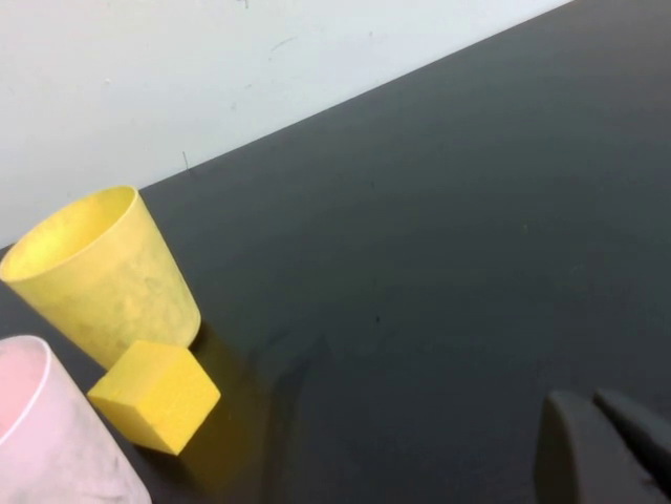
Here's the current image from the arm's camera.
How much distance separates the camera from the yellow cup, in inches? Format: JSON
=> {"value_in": 10.8}
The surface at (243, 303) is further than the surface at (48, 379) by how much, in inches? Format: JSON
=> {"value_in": 5.1}
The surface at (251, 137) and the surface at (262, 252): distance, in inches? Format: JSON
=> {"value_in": 7.4}
